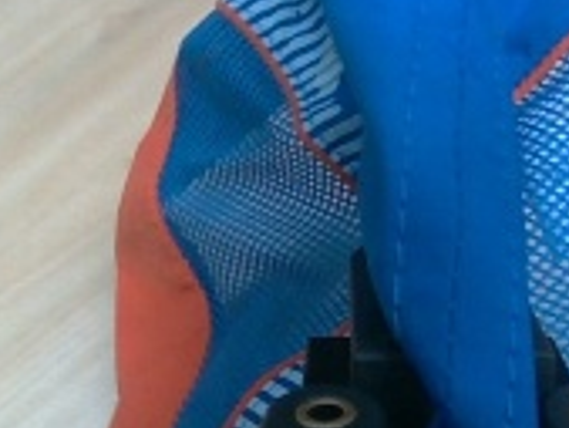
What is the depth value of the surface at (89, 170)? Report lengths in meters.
0.264

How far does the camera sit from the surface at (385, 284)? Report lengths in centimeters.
8.5

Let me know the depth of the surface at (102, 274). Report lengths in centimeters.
24.2

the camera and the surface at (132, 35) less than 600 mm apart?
Yes

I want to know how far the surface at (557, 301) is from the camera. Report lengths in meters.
0.118

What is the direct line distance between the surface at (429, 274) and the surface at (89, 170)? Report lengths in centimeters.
20.1

